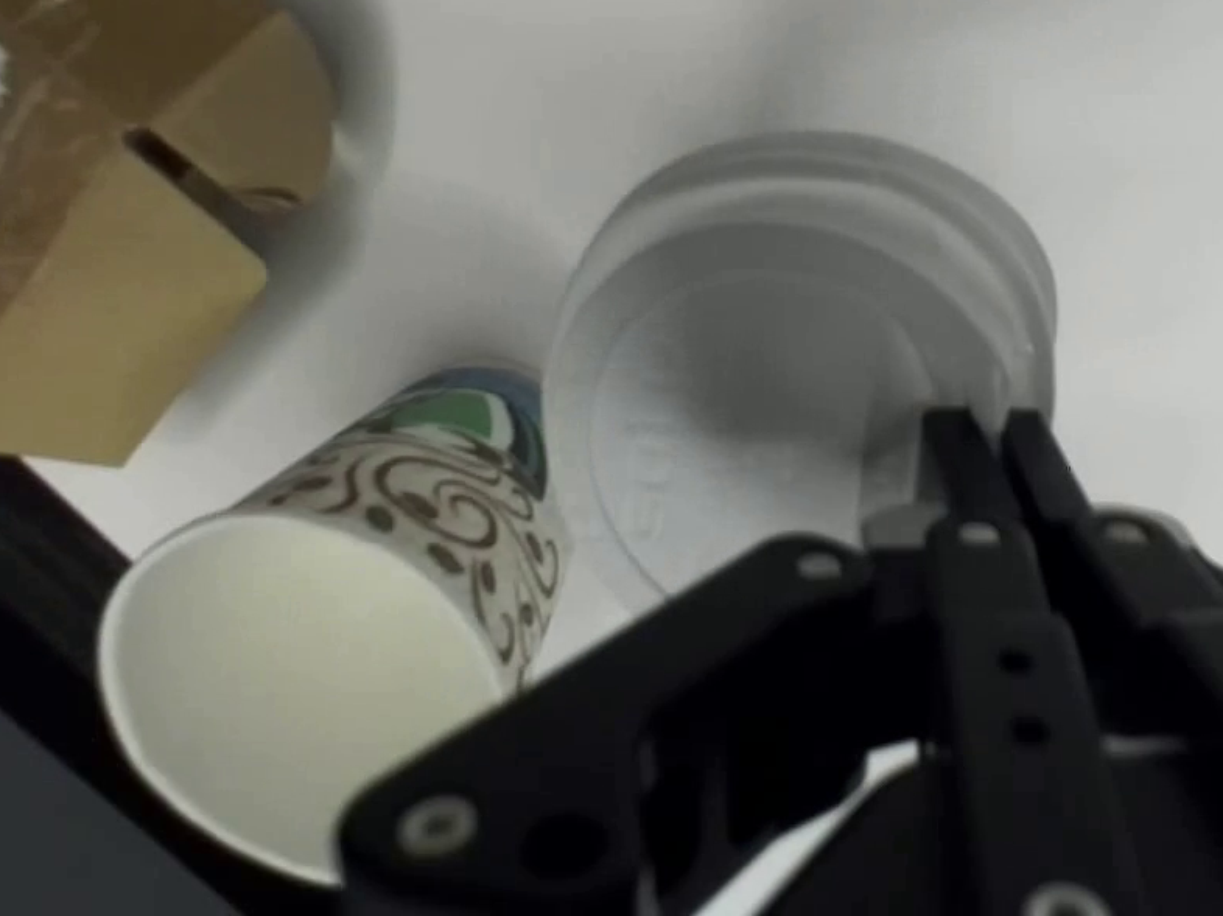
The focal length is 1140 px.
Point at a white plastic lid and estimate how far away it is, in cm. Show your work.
Position in the image: (756, 339)
Edges: (544, 420), (1048, 263)
Span in the image = sqrt((1048 - 544)^2 + (420 - 263)^2) = 528 px
Physical span ≈ 8.0 cm
Distance = focal length * physical span / span in the image = 1140 * 8.0 / 528 = 17.3 cm
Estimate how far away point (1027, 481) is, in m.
0.144
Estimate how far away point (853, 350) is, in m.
0.163
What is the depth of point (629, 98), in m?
0.279
